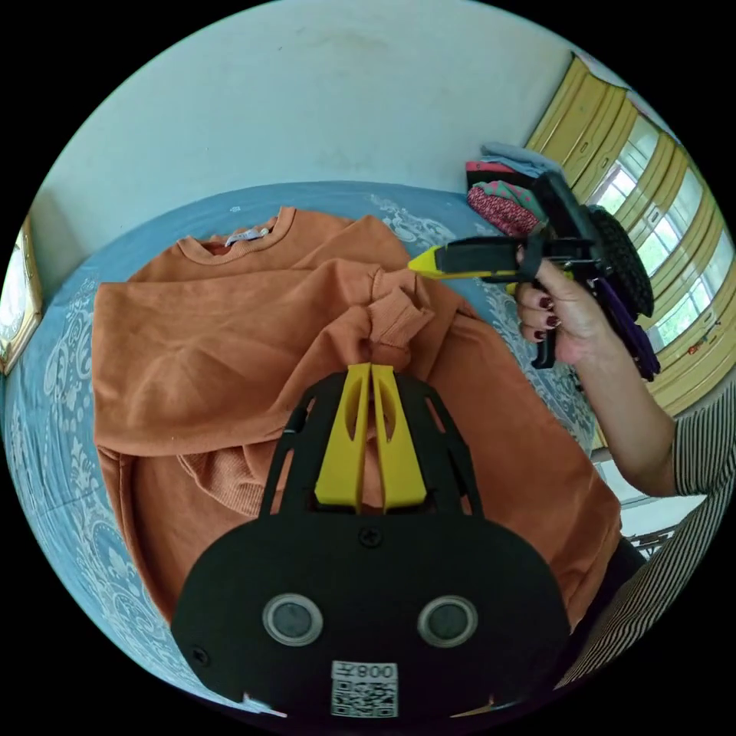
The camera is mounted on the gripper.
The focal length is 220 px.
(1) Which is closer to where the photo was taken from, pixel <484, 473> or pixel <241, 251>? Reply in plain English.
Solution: Comparing how far pixel <484, 473> and pixel <241, 251> are from the camera, the nearer is pixel <484, 473>.
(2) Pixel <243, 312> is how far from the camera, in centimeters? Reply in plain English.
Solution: In camera coordinates, pixel <243, 312> has a depth of 22.4 centimeters.
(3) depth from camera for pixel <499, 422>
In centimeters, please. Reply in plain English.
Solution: In camera coordinates, pixel <499, 422> has a depth of 25.7 centimeters.
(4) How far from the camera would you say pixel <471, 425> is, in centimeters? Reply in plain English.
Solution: The camera sees pixel <471, 425> at a depth of 24.6 centimeters.
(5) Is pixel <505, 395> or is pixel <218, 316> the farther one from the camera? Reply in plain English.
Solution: In terms of distance to the camera, between pixel <505, 395> and pixel <218, 316> the larger belongs to pixel <505, 395>.
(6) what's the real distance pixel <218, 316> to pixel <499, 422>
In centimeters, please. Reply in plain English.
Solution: The Euclidean distance from pixel <218, 316> to pixel <499, 422> measures 38.9 centimeters.
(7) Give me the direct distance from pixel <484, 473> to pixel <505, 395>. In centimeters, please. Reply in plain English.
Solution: The distance separating pixel <484, 473> and pixel <505, 395> is roughly 12.1 centimeters.
